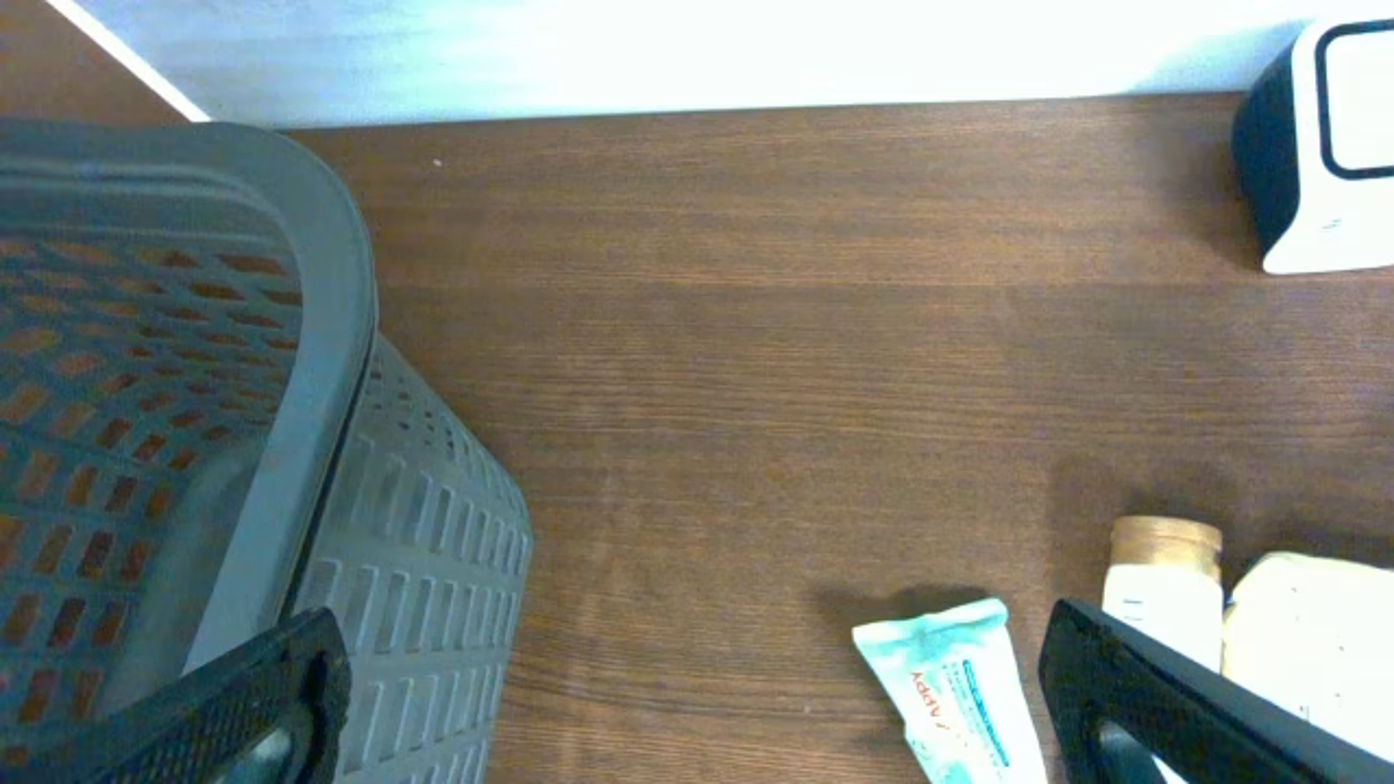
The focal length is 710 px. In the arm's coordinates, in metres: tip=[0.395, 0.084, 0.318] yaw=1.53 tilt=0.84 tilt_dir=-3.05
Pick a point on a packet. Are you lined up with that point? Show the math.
Packet: pixel (942, 660)
Going straight down, the gripper lands at: (778, 663)
Offset right in the image ~ 0.084 m
Offset up in the image ~ 0.001 m
Image right, in the arm's axes = (cos(yaw), sin(yaw)) = (cos(1.53), sin(1.53)) = (0.041, 0.999)
Image up, in the arm's axes = (-sin(yaw), cos(yaw)) = (-0.999, 0.041)
Move = offset right * image right + offset up * image up = 0.084 * (0.041, 0.999) + 0.001 * (-0.999, 0.041) = (0.002, 0.084) m
Goal = tip + move = (0.395, 0.084) + (0.002, 0.084) = (0.397, 0.168) m
Length of the move = sqrt(0.002**2 + 0.084**2) = 0.084 m
Lined up (within 0.02 m)? 0.084 >= 0.02, so no
